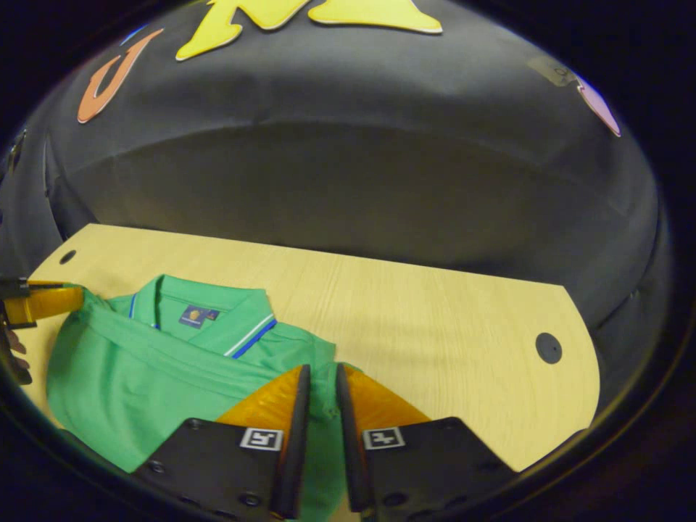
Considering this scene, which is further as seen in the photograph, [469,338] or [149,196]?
[149,196]

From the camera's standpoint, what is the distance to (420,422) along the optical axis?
73mm

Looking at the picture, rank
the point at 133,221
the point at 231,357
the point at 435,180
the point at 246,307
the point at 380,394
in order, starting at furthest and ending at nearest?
the point at 133,221 > the point at 435,180 > the point at 246,307 > the point at 231,357 > the point at 380,394

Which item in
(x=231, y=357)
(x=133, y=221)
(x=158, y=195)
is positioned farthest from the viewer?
(x=133, y=221)

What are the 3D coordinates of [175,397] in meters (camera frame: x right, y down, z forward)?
(-0.121, 0.114, 0.104)

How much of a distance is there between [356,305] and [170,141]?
0.34 metres

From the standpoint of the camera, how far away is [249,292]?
219mm

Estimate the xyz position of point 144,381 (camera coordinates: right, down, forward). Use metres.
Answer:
(-0.158, 0.111, 0.105)

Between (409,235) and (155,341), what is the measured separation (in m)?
0.31

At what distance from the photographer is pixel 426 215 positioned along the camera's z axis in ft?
0.88

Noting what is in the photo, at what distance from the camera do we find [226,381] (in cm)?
13.1

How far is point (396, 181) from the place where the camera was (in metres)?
0.24

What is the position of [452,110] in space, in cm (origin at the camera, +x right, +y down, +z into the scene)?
(11.6, -17.5, 17.3)

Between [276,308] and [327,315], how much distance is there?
0.169 ft

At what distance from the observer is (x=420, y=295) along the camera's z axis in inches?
10.08

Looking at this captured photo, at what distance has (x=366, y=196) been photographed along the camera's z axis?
25.8 cm

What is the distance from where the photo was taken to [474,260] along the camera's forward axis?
306mm

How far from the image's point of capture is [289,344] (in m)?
0.18

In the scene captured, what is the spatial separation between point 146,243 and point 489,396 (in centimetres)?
52.0

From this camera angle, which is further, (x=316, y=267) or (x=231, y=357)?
(x=316, y=267)

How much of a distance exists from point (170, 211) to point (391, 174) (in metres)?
0.34

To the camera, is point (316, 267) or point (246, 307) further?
point (316, 267)

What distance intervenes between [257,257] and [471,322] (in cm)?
27.7
